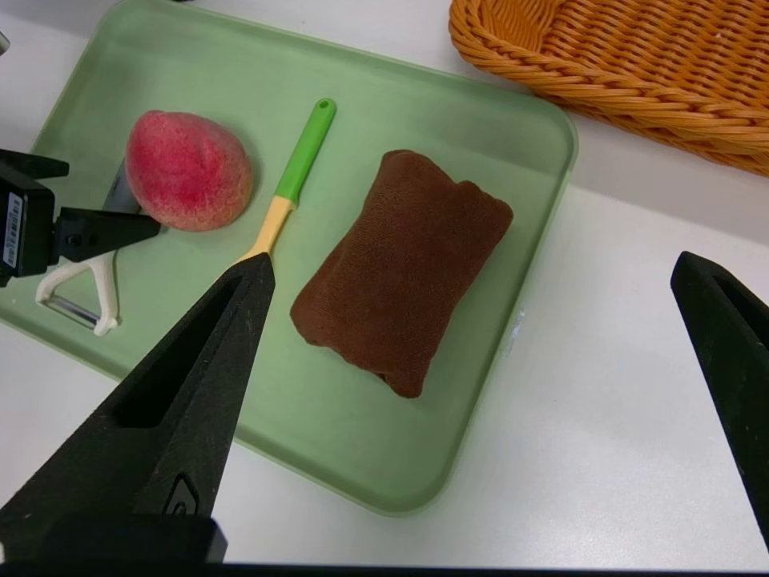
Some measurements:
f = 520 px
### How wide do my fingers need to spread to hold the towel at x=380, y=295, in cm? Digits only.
7.1

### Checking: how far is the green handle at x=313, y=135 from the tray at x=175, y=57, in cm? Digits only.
14.8

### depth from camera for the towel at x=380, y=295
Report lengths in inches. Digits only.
10.5

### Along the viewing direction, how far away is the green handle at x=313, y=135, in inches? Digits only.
13.9

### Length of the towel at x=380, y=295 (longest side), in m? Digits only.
0.110

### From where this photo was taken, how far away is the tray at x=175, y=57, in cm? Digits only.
40.0

